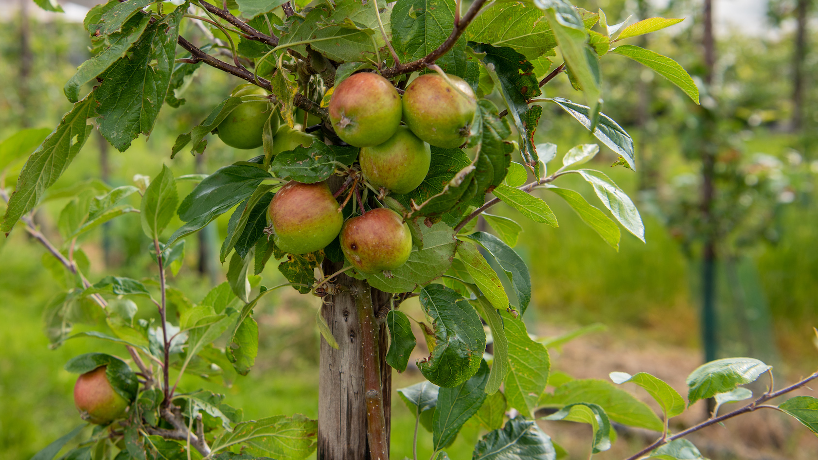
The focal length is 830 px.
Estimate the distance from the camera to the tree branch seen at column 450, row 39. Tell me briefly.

Estimated at 0.59 metres.

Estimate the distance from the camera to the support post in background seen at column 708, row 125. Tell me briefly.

Estimated at 2.93 metres.

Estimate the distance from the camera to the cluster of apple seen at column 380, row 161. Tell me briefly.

Estimated at 0.64 metres.

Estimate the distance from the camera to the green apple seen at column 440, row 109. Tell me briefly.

Estimated at 0.59 metres.

